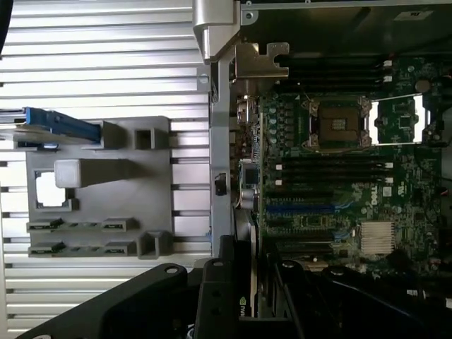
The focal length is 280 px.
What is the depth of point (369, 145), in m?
0.38
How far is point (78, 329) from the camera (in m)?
0.07
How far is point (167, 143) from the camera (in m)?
0.41
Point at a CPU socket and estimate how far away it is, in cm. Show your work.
Pixel: (337, 118)
Edge pixels: (310, 124), (368, 123)
Size in the image = √((368 - 310)² + (124 - 123)²) = 58 px
True size ≈ 7.7 cm
Depth = focal length × true size / size in the image = 280 × 7.7 / 58 = 37.2 cm
